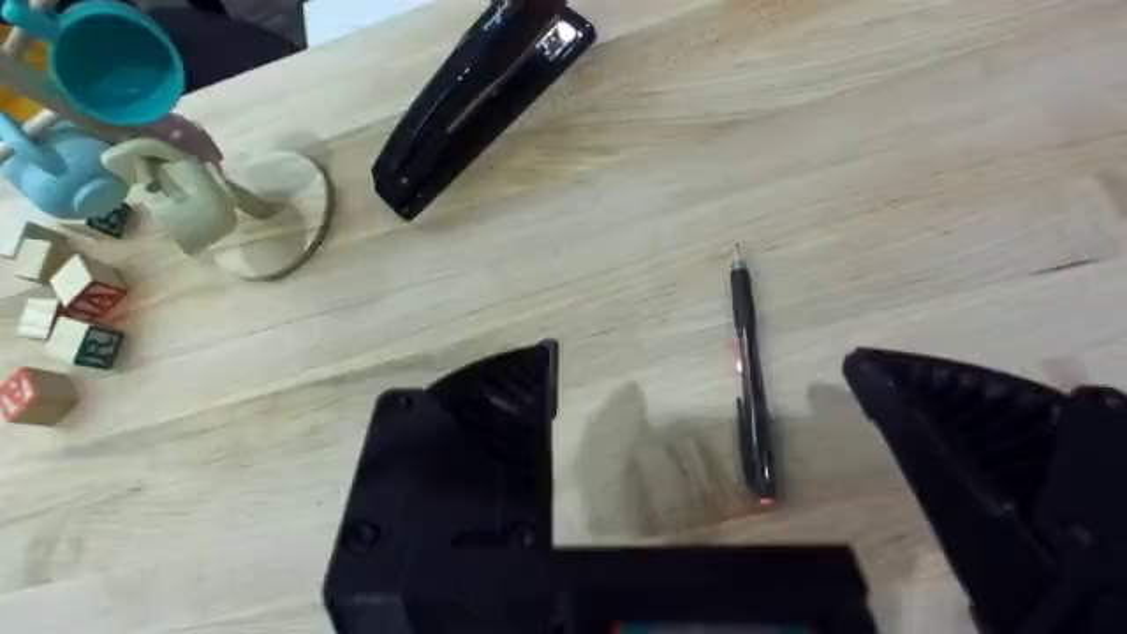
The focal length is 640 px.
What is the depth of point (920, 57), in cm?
39.8
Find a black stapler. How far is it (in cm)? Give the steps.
Location: (530, 36)
Edge pixels: (442, 67), (504, 129)
Size in the image = sqrt((504 - 442)**2 + (129 - 67)**2) = 88 px
Real size ~ 5.7 cm
Distance = focal length * real size / size in the image = 640 * 5.7 / 88 = 41.5 cm
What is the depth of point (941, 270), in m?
0.358
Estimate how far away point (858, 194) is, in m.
0.382
